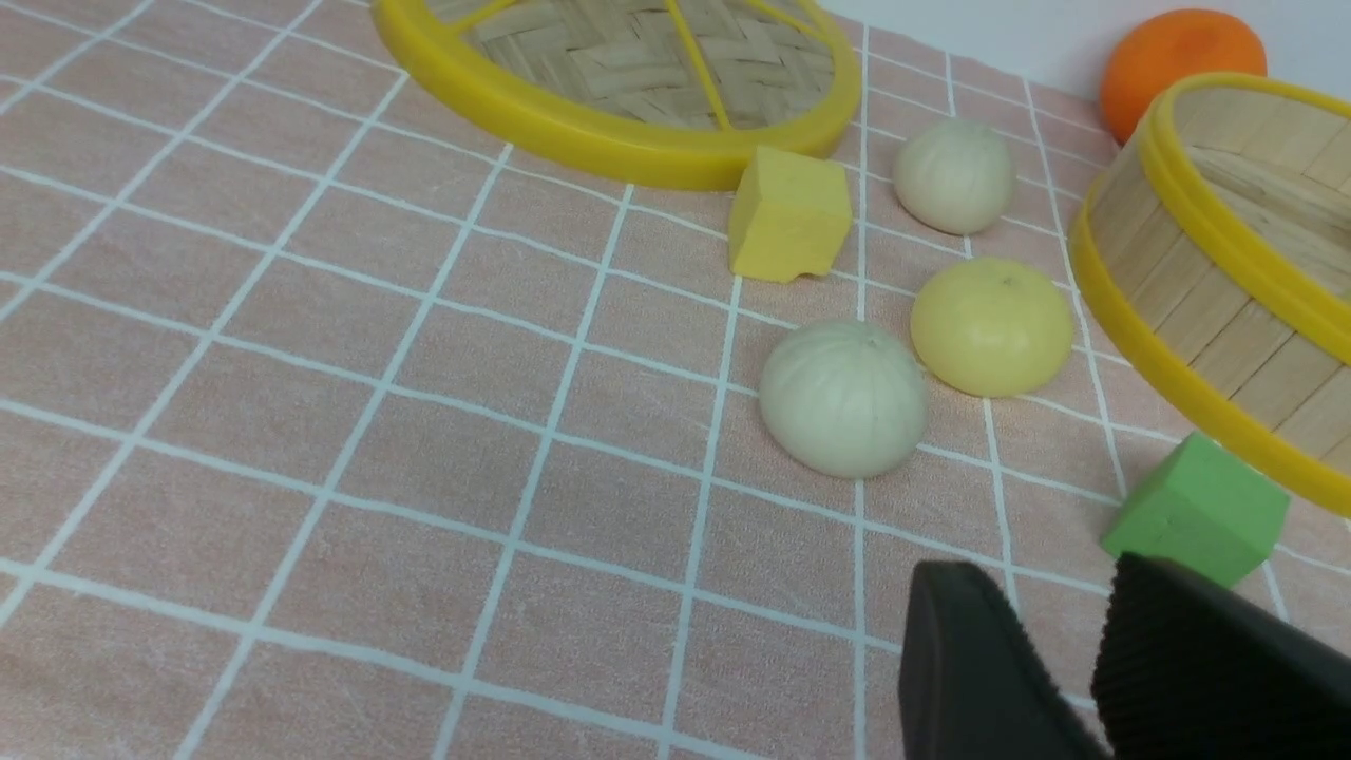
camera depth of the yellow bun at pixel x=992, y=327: 32.1 centimetres.
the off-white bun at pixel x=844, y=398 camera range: 27.7 centimetres.
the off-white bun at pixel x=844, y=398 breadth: 5.0 centimetres.
